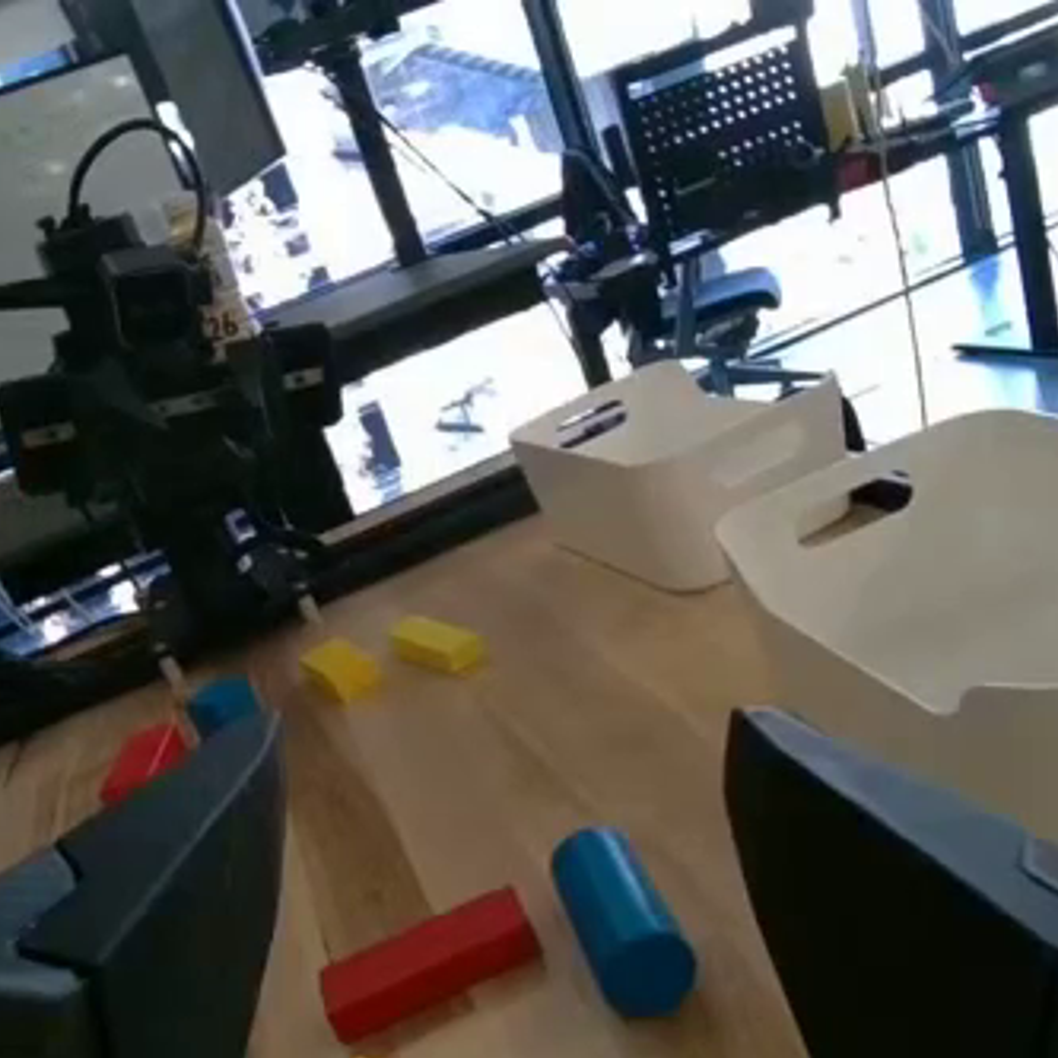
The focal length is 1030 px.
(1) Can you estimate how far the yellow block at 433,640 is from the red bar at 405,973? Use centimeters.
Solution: Straight line: 27.2 cm.
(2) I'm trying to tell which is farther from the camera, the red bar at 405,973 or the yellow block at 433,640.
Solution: The yellow block is further away.
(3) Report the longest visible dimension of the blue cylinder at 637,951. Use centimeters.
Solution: Probably 6.4 cm.
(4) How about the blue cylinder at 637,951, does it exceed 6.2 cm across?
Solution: No
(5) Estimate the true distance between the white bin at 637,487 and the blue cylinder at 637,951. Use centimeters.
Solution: I'd say 29.3 cm.
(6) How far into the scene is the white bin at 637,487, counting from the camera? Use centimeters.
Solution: The depth is 55.1 cm.
